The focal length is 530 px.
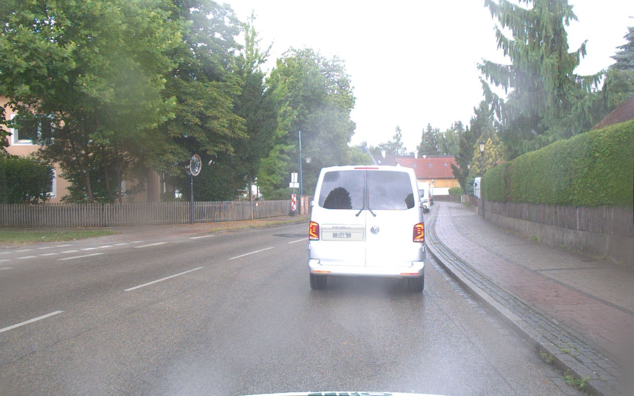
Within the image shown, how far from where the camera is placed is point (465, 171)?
197 ft

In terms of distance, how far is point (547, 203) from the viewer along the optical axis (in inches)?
584

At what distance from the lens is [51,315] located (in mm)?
6787

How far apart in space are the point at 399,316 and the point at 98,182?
20334mm

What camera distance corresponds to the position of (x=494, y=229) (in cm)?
2058

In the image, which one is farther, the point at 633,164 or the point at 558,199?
the point at 558,199

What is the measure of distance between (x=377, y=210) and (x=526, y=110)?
47.5 ft

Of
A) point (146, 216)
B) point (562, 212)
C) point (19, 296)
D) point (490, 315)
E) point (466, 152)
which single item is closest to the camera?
point (490, 315)

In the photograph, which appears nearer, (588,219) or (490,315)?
(490,315)

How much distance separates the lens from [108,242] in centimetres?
1678

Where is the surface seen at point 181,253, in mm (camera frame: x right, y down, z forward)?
(-3690, 1461, 13945)

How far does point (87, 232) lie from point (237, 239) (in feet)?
22.2

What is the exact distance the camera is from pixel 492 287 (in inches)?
327

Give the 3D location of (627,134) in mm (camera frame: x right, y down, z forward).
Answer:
(5848, -1102, 10194)

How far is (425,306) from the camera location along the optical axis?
7.69 meters

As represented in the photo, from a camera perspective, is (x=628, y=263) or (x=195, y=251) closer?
(x=628, y=263)

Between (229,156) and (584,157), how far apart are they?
18082 mm

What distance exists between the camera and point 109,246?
52.4 ft

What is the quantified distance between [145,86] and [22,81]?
473 cm

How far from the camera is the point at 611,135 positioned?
11.0 m

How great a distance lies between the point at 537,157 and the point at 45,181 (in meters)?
21.2

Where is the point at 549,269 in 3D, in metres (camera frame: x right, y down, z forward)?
(4.23, 1.32, 9.93)

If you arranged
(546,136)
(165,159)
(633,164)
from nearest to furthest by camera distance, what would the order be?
(633,164), (546,136), (165,159)
